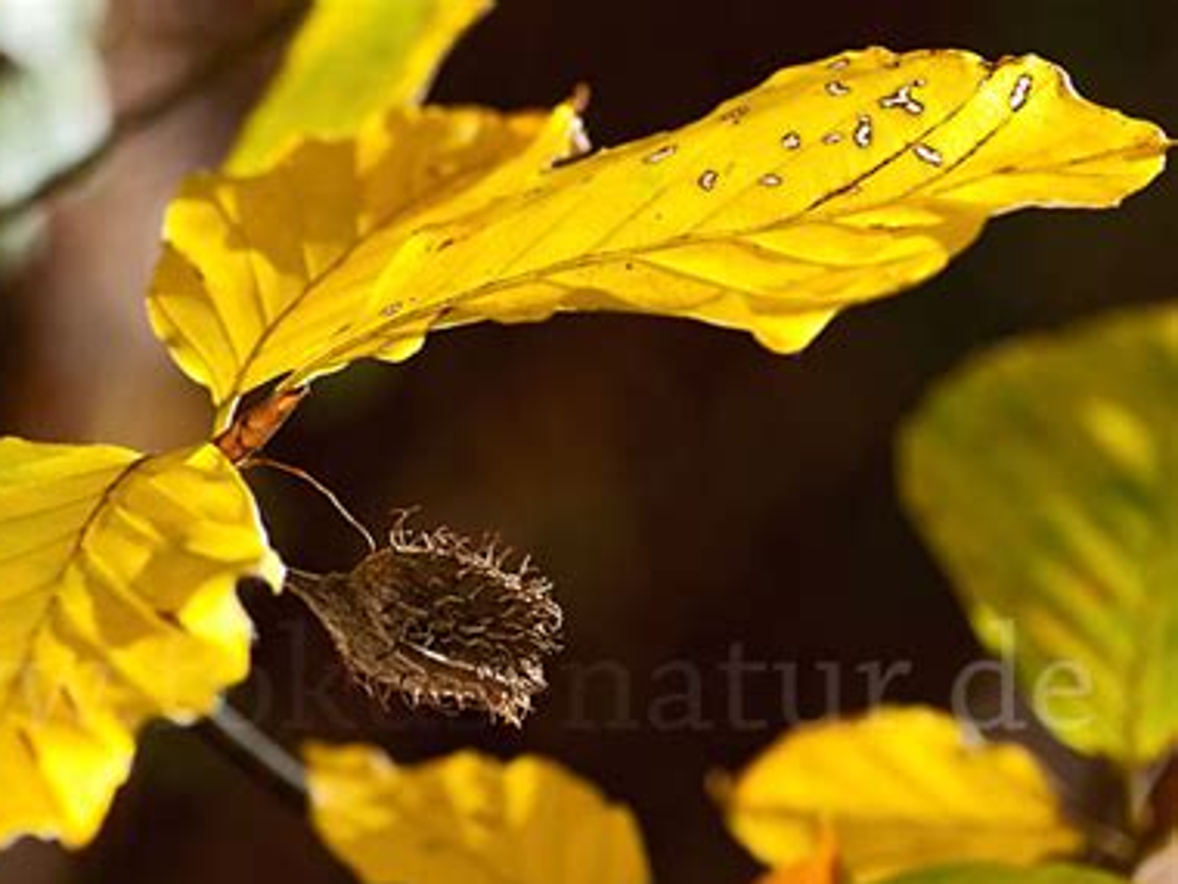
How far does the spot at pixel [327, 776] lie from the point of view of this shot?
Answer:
14.0 in.
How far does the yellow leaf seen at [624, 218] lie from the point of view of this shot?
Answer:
11.0 in.
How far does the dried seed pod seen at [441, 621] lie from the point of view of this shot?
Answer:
11.5 in.
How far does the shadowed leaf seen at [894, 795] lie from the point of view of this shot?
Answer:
15.5 in.
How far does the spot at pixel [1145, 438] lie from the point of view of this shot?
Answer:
16.6 in.
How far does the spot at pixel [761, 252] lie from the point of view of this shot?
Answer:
11.2 in.
